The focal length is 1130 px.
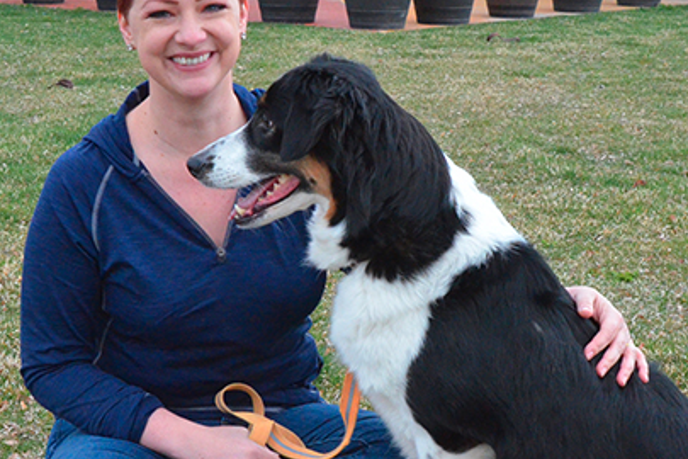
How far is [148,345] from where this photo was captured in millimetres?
2609

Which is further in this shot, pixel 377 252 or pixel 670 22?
pixel 670 22

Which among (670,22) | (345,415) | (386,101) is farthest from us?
(670,22)

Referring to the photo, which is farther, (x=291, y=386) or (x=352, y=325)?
(x=291, y=386)

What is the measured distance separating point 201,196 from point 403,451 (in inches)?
28.9

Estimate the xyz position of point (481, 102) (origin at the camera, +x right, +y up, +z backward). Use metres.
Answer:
(0.96, 0.88, -7.89)

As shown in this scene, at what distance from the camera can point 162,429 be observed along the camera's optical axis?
2.49 meters

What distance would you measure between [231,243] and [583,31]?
9.62m

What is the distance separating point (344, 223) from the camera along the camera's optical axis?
7.62 ft

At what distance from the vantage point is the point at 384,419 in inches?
97.9

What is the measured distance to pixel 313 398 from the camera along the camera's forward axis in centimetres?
289

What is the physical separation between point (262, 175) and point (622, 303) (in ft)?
7.79

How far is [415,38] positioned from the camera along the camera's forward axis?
1093cm

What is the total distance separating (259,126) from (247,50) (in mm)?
7517

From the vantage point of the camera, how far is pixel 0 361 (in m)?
3.78

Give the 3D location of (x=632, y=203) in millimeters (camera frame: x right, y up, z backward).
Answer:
(1417, 129, -5548)

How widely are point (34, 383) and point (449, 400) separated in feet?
3.10

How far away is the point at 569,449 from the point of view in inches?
91.3

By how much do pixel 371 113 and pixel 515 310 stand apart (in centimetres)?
52

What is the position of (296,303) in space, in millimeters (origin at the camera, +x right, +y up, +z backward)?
(-110, -171, -2618)

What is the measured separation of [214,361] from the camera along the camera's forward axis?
8.64 feet

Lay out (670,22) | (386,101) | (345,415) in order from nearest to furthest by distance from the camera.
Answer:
(386,101)
(345,415)
(670,22)
